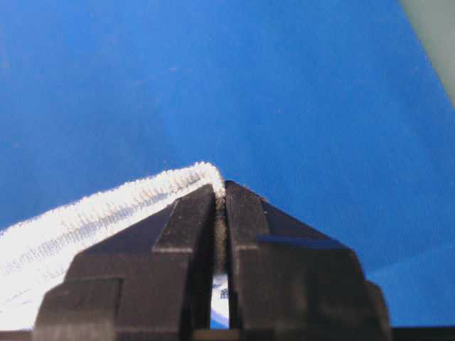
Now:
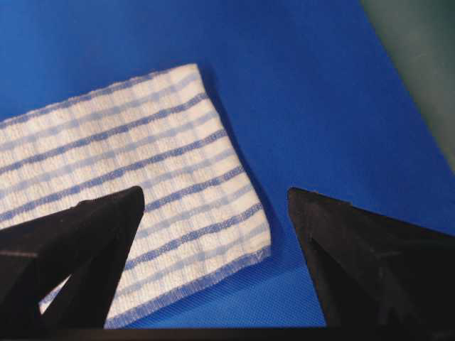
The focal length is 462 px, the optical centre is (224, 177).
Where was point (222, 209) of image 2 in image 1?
hidden
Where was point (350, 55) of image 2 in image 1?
[382, 57]
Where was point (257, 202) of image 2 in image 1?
hidden
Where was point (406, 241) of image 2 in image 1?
on the gripper
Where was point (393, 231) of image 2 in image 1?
on the gripper
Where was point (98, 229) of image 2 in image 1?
on the gripper
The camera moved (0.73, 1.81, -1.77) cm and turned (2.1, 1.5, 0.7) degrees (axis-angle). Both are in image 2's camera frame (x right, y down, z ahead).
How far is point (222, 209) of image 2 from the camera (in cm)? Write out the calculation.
In image 1: hidden, so can't triangulate
Depth ≈ 29.1 cm
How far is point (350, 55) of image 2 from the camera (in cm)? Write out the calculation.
In image 1: (382, 57)
Lens distortion: small
With the camera's turn undone = (382, 57) rotated by (-2.1, -1.5, -0.7) degrees = (366, 74)
Shift in y = 74 − 55 = 19 px
Pixels from centre = 74 − 177 = -103 px
Depth = (focal length × move down − pixels from centre × move ahead) / shift = (462 × 1.81 − (-103) × (-1.77)) / 19 = (836.22 − 182.31) / 19 = 653.91 / 19 = 34.4 cm
